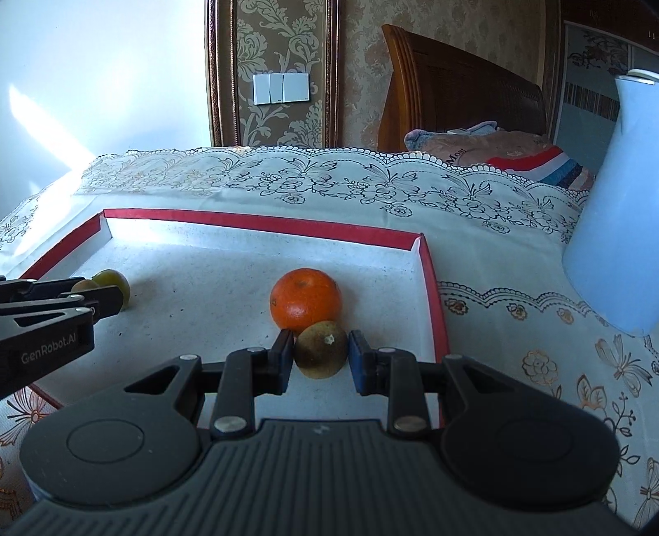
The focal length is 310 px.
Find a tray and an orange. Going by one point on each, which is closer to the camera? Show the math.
Tray: at (202, 274), depth ≈ 23.6 cm
Orange: at (305, 296), depth ≈ 17.4 cm
Comparison: 17.4 < 23.6
Answer: orange
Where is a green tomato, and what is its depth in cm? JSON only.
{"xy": [106, 278], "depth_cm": 18.4}
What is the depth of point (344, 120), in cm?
101.0
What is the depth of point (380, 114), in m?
1.08
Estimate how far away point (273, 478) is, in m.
0.04
